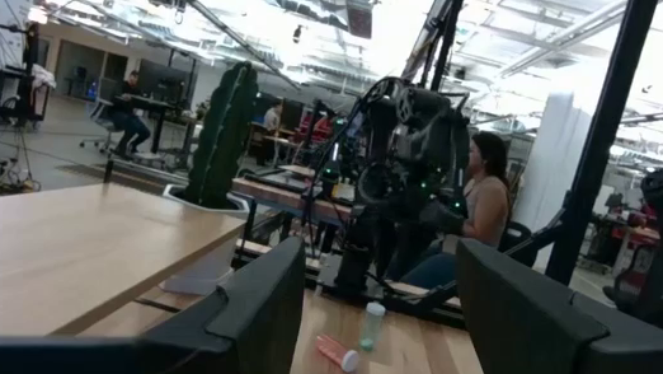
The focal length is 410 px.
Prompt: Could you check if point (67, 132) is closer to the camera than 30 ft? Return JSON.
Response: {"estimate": true}

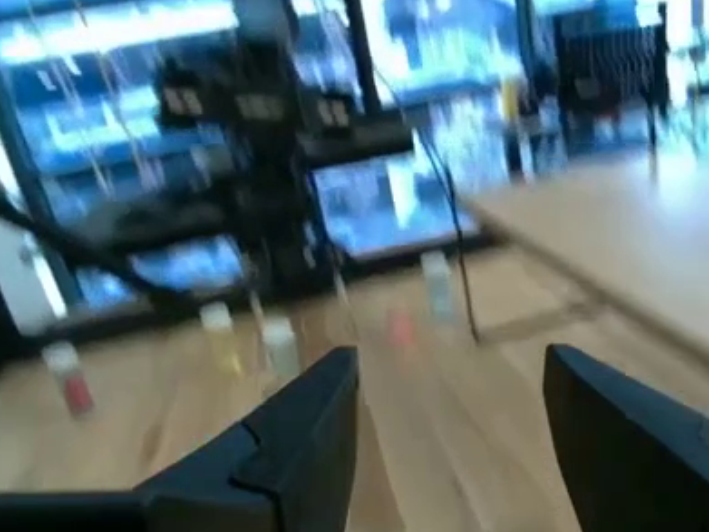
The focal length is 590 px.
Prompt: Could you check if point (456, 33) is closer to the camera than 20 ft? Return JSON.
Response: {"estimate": true}

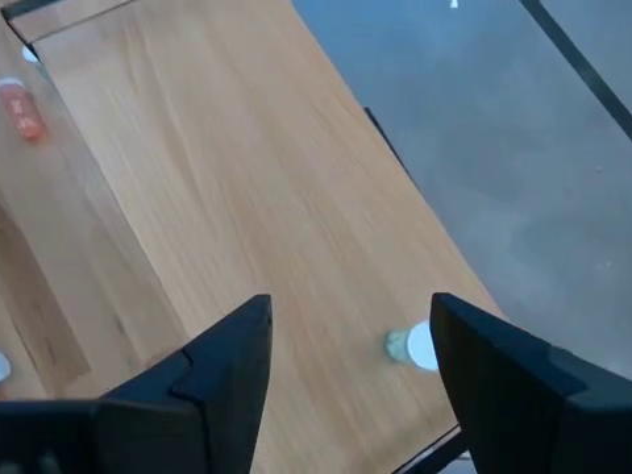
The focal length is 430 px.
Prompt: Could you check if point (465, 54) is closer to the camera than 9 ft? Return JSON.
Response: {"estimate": true}

